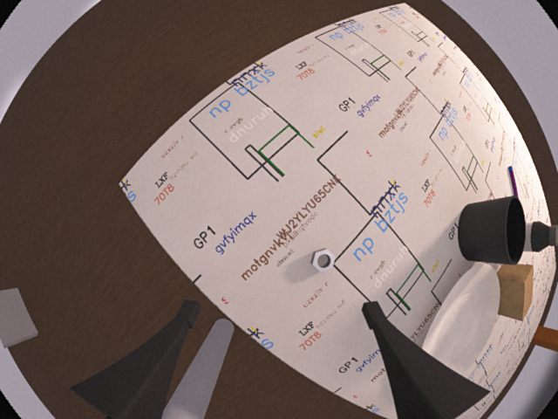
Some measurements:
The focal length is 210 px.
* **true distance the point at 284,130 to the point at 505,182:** 0.425 m
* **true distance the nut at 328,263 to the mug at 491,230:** 0.199 m
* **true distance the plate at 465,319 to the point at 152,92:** 1.467 m
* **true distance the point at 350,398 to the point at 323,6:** 2.038 m
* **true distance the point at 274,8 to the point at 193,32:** 0.611 m
